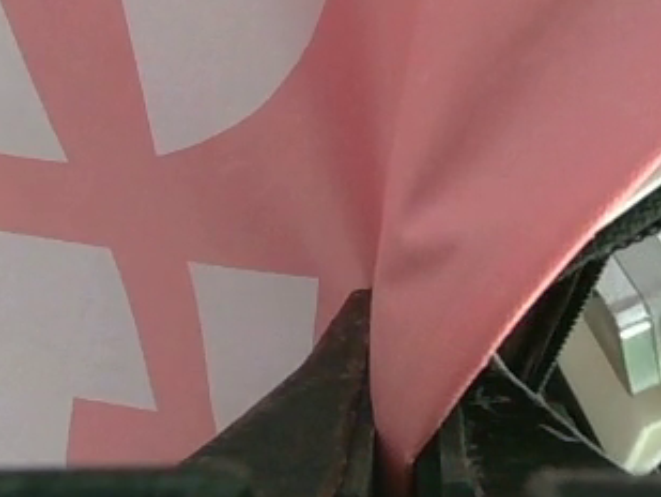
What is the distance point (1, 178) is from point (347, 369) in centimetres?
11.6

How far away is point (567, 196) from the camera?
102 millimetres

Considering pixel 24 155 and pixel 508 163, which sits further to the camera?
pixel 24 155

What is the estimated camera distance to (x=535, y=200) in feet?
0.34

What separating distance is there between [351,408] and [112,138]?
0.370ft

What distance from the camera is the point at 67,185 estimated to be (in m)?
0.20

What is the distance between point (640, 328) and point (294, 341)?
0.324 feet

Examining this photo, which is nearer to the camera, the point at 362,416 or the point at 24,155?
the point at 362,416

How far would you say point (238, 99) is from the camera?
18.7cm

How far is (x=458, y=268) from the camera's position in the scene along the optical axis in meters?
0.11

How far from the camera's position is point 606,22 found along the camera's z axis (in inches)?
4.14

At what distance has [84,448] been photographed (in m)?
0.20

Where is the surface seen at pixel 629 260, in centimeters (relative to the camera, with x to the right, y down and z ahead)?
(8.1, 0.3, 24.3)

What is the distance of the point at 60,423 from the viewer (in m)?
0.20

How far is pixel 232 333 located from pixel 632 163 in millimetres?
113

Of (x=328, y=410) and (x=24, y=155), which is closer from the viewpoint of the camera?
(x=328, y=410)

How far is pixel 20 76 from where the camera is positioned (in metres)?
0.19

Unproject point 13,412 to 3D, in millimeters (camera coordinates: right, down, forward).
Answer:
(-66, 34, 204)

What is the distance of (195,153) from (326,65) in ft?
0.11

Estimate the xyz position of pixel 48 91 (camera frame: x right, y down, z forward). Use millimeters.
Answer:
(-57, -32, 191)
